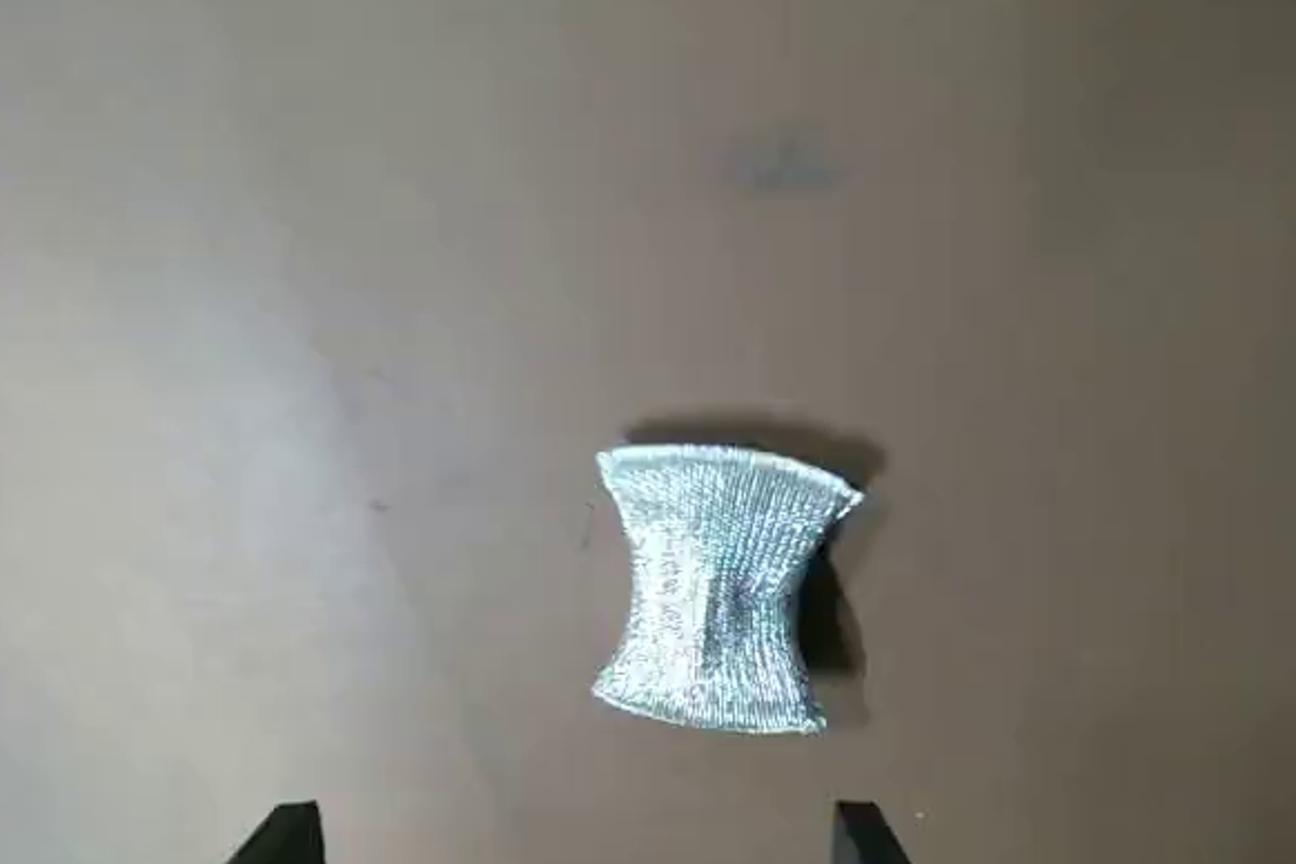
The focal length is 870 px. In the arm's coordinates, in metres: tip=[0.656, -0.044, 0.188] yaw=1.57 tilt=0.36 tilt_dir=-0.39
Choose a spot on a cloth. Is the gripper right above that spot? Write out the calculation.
Cloth: pixel (720, 588)
Where the gripper would land: (679, 446)
Error right in the picture ≈ 0.018 m
Error up in the picture ≈ -0.056 m
Picture right, in the arm's axes = (cos(yaw), sin(yaw)) = (cos(1.57), sin(1.57)) = (0.001, 1.000)
Picture up, in the arm's axes = (-sin(yaw), cos(yaw)) = (-1.000, 0.001)
Move = error right · picture right + error up · picture up = 0.018 · (0.001, 1.000) + (-0.056) · (-1.000, 0.001) = (0.056, 0.018) m
New position = tip + move = (0.656, -0.044) + (0.056, 0.018) = (0.712, -0.026) m
Length of the move = √(0.056² + 0.018²) = 0.059 m
Lined up (within 0.02 m)? 0.059 ≥ 0.02, so no
